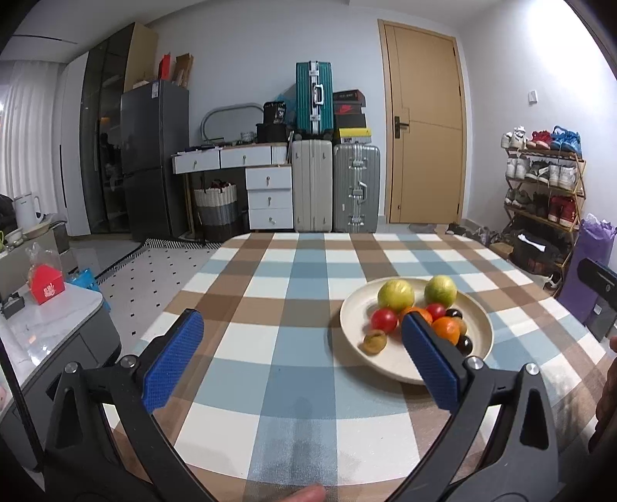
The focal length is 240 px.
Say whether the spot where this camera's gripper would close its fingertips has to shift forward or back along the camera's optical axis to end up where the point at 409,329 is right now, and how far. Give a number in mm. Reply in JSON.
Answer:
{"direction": "back", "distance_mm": 36}

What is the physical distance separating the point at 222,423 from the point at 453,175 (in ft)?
8.81

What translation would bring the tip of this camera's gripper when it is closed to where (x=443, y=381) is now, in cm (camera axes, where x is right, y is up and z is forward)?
(4.9, -1.4, -7.0)

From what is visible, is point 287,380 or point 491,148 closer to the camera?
point 287,380

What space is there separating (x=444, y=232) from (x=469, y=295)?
1976 millimetres

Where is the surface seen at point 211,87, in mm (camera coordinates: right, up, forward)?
(-886, 1508, 1849)

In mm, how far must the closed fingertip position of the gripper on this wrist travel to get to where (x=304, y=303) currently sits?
210

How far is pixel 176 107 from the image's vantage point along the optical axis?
1.69 m

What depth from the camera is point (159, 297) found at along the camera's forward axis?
3.586 ft

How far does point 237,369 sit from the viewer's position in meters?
0.21

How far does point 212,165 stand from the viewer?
1650mm

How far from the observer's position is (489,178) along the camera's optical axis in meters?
1.71

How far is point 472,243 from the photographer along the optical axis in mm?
544

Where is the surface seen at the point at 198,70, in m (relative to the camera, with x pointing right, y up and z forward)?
(-1.046, 1.732, 1.777)

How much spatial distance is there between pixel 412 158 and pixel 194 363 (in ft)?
7.84

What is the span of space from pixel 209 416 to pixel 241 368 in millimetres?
67

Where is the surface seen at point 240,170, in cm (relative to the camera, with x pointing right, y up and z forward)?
(-52.3, 60.7, 191.5)

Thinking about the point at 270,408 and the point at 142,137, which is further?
the point at 142,137

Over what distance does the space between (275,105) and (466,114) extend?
1.98 meters

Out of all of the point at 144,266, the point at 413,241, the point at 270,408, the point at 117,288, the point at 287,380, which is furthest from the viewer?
the point at 144,266

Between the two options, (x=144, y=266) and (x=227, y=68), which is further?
(x=227, y=68)

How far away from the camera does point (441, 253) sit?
1.588 ft

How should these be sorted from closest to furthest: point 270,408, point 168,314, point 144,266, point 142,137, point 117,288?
point 270,408 < point 168,314 < point 117,288 < point 144,266 < point 142,137

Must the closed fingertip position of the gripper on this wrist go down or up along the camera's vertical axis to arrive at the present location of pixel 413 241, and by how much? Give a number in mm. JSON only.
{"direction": "up", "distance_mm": 37}

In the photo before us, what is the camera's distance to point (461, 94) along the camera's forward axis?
172.9cm

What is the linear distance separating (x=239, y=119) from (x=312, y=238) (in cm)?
186.2

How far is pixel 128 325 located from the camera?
84.0 centimetres
